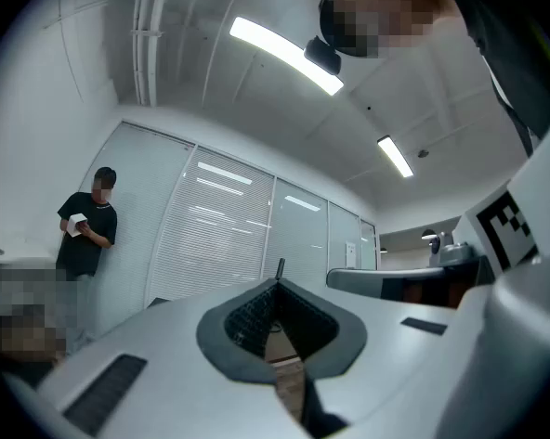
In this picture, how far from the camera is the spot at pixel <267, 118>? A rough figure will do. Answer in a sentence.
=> From where the picture was taken, the spot at pixel <267, 118> is about 2.1 m away.
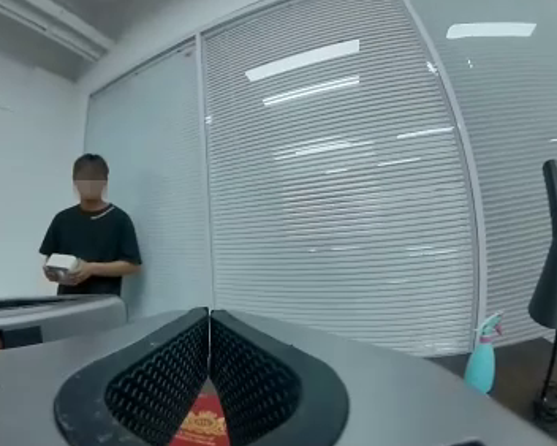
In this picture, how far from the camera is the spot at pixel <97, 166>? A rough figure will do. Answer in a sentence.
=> From where the picture was taken, the spot at pixel <97, 166> is about 0.9 m away.
